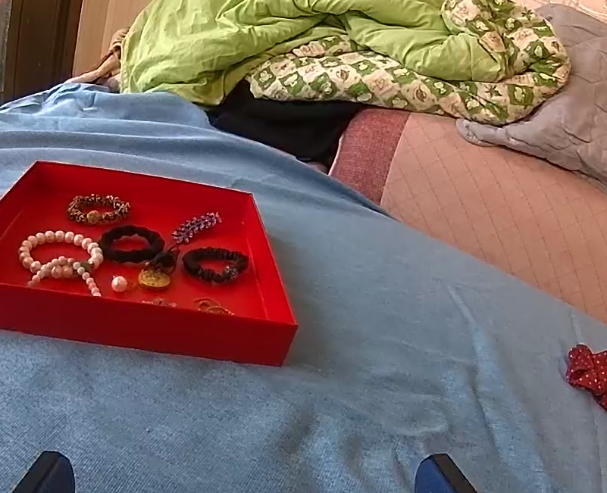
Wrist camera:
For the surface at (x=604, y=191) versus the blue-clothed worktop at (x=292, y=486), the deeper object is the surface at (x=604, y=191).
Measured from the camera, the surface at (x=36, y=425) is 19.5cm away.
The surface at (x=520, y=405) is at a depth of 34.8cm.
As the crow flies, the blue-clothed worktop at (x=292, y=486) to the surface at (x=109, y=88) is 89.0cm.
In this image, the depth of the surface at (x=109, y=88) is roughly 87.0cm.
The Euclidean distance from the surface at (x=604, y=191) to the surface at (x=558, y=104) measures 15.6cm.
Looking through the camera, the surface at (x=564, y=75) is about 63.6cm away.
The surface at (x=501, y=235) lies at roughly 68.6cm from the camera.
